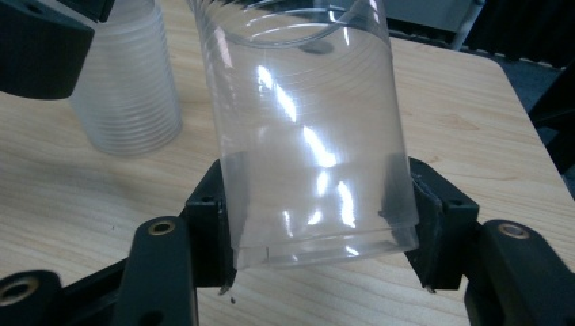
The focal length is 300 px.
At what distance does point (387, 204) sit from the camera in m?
0.072

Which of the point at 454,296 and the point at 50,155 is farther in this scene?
the point at 50,155

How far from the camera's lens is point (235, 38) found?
2.94 inches

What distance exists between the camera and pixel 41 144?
0.219m

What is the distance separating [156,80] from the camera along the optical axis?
19.7 centimetres

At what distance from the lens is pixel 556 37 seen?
5.705 ft

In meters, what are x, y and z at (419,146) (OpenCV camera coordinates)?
(0.119, -0.015, 0.264)

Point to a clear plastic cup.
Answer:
[305,136]

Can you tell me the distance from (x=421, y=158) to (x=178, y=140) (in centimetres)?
20.4

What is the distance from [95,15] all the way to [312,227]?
0.434 ft

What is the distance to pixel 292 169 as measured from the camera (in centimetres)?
7.1

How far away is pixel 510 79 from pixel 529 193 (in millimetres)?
1901

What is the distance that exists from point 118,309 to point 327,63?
2.57 inches

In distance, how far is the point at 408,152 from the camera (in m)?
0.257

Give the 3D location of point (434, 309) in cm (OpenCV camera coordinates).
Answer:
(8.3, 8.3, 16.5)

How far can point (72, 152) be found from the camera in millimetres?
217

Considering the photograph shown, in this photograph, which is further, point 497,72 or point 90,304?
point 497,72

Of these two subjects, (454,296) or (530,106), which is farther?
(530,106)
